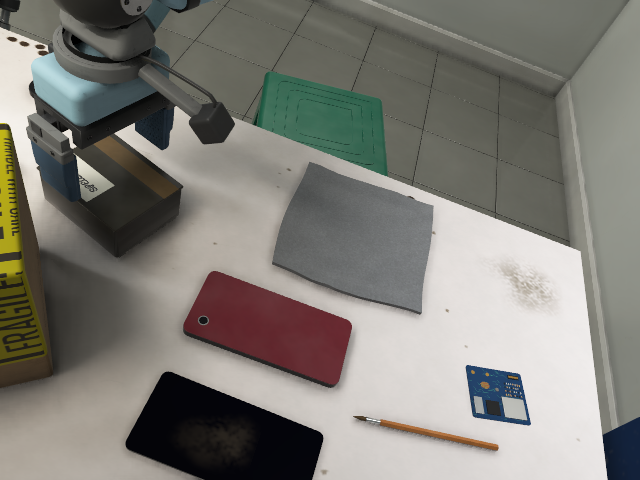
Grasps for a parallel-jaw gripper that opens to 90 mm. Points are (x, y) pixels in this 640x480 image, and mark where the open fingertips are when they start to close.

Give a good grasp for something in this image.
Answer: [[255, 369], [284, 291]]

